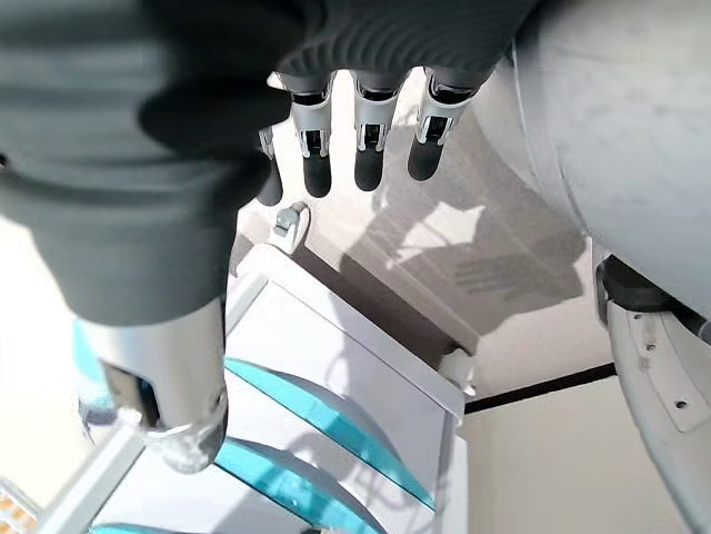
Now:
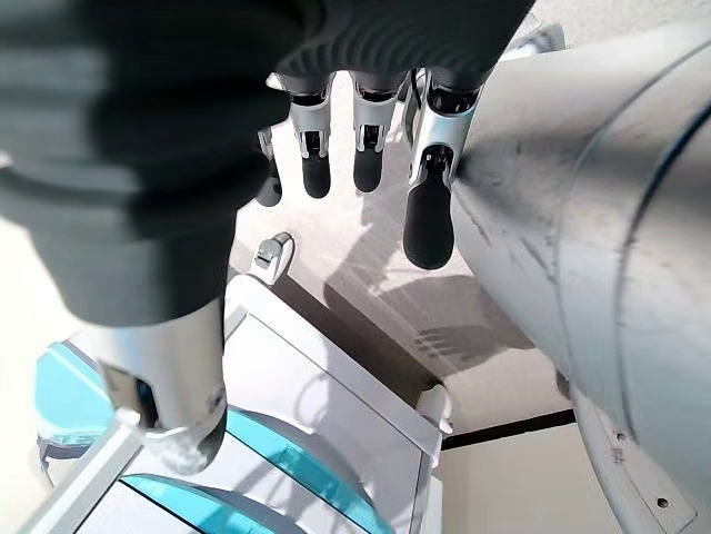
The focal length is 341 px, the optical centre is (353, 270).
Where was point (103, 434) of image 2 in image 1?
hidden
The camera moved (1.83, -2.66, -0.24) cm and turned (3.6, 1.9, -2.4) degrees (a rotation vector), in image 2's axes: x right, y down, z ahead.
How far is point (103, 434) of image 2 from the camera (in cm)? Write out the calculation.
Same point in image 1: hidden, so can't triangulate
Depth ≈ 49.2 cm
